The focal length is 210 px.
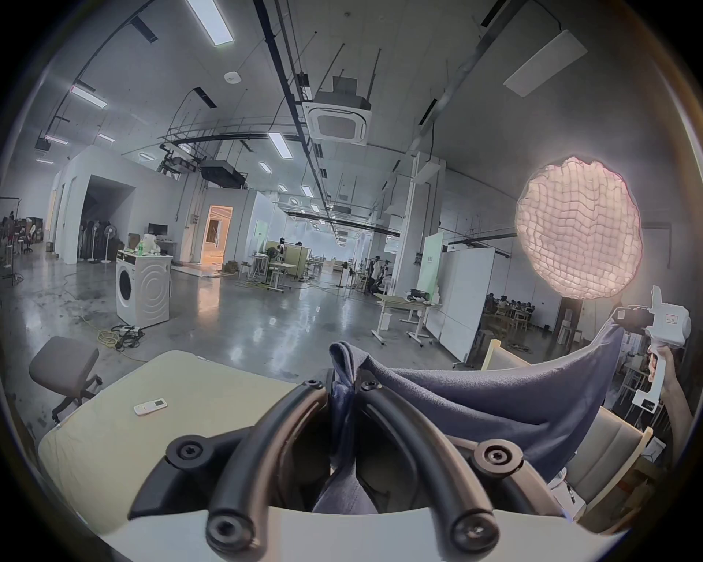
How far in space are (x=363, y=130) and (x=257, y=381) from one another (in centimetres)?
351.2

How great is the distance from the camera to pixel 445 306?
12.129 feet

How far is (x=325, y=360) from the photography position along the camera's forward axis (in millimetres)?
2455

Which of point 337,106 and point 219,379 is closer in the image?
point 219,379

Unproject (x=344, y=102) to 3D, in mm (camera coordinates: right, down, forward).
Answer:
(-110, -2559, 2237)

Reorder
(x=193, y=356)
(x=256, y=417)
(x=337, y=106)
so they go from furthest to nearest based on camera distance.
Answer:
(x=337, y=106) → (x=193, y=356) → (x=256, y=417)

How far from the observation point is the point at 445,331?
352.0 cm

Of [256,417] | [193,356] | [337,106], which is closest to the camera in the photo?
[256,417]

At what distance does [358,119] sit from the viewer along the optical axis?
8.122 ft

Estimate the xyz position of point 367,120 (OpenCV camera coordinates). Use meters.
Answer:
(0.227, -2.396, 2.474)

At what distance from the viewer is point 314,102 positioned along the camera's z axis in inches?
85.83

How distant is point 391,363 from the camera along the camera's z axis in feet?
8.61

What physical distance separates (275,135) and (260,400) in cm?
452.2

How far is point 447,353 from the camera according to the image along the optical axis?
10.602 feet

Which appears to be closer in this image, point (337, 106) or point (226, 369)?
point (226, 369)

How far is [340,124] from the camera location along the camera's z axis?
8.748 ft

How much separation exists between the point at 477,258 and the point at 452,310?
103.5 centimetres

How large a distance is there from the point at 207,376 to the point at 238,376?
170 millimetres

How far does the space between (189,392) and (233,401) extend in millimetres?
221

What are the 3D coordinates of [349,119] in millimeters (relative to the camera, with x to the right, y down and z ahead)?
(-44, -2439, 2489)

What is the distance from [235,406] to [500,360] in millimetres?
1456

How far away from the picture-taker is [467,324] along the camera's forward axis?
287.0cm
